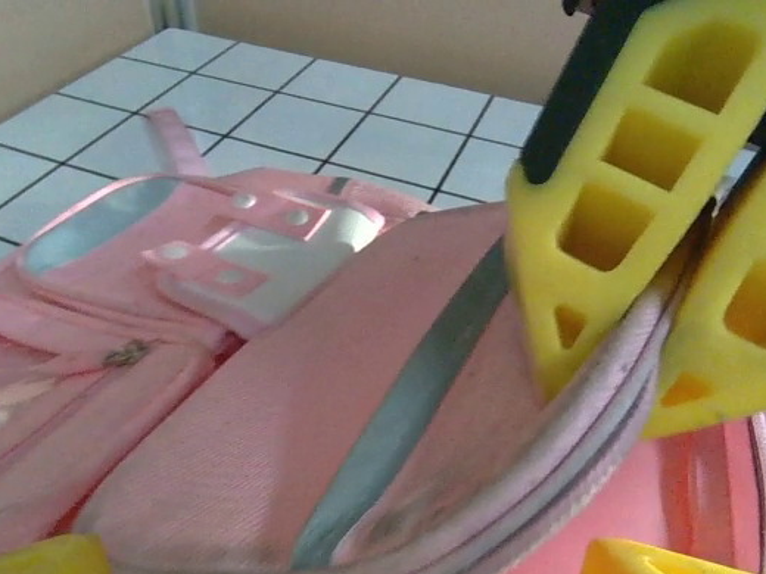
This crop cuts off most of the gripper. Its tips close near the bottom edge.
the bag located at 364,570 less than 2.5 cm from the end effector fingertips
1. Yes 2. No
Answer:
1.
